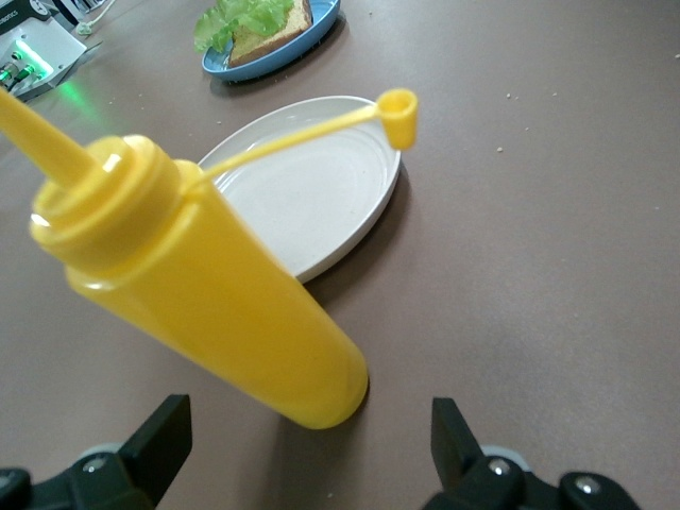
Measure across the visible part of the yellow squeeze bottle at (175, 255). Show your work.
True span ≈ 4.4 cm
Edges: (134, 324), (216, 188)
Span in the image = √((216 - 134)² + (324 - 188)²) = 159 px
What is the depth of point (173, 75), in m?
0.625
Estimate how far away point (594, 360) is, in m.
0.171
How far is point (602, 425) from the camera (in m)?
0.156
